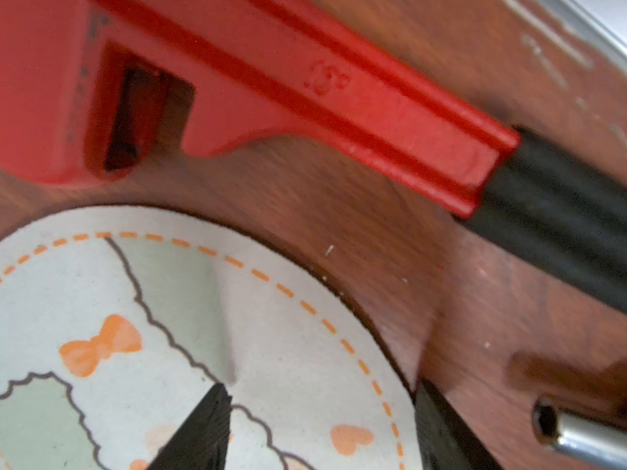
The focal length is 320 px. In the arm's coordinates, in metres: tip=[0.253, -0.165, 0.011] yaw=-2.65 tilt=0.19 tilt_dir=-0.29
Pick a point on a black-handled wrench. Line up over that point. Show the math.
Black-handled wrench: pixel (253, 68)
Going straight down, the gripper lands at: (327, 395)
Error right in the picture ≈ -0.014 m
Error up in the picture ≈ 0.086 m
Picture right, in the arm's axes = (cos(yaw), sin(yaw)) = (cos(-2.65), sin(-2.65)) = (-0.882, -0.472)
Picture up, in the arm's axes = (-sin(yaw), cos(yaw)) = (0.472, -0.882)
Move = error right · picture right + error up · picture up = -0.014 · (-0.882, -0.472) + 0.086 · (0.472, -0.882) = (0.053, -0.069) m
Goal = tip + move = (0.253, -0.165) + (0.053, -0.069) = (0.306, -0.234) m
Distance to move = √(0.053² + (-0.069)²) = 0.087 m
Lined up before moving (within 0.02 m)? 0.087 ≥ 0.02, so no
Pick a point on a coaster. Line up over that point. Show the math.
Coaster: pixel (58, 296)
Going straight down, the gripper lands at: (327, 395)
Error right in the picture ≈ -0.087 m
Error up in the picture ≈ 0.025 m
Picture right, in the arm's axes = (cos(yaw), sin(yaw)) = (cos(-2.65), sin(-2.65)) = (-0.882, -0.472)
Picture up, in the arm's axes = (-sin(yaw), cos(yaw)) = (0.472, -0.882)
Move = error right · picture right + error up · picture up = -0.087 · (-0.882, -0.472) + 0.025 · (0.472, -0.882) = (0.089, 0.019) m
Goal = tip + move = (0.253, -0.165) + (0.089, 0.019) = (0.342, -0.146) m
Distance to move = √(0.089² + 0.019²) = 0.091 m
Lined up before moving (within 0.02 m)? 0.091 ≥ 0.02, so no
